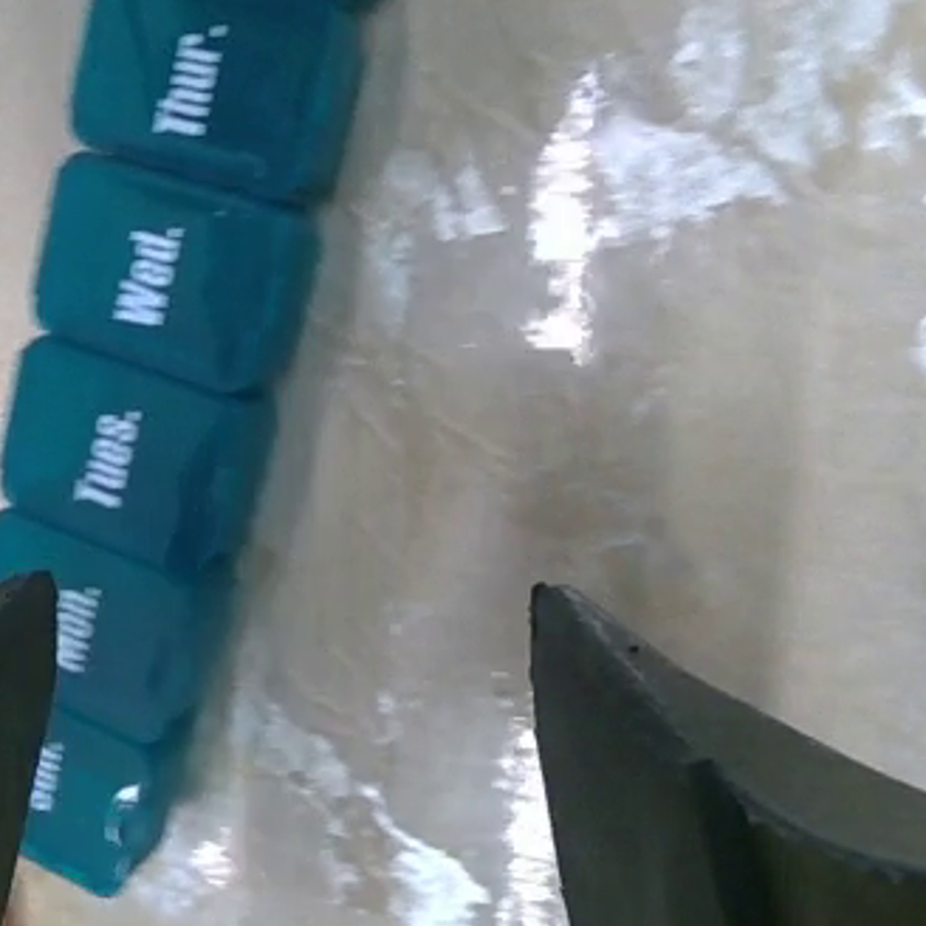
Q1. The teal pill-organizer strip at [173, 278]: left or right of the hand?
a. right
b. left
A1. b.

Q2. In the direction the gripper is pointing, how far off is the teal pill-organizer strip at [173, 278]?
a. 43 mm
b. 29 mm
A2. a.

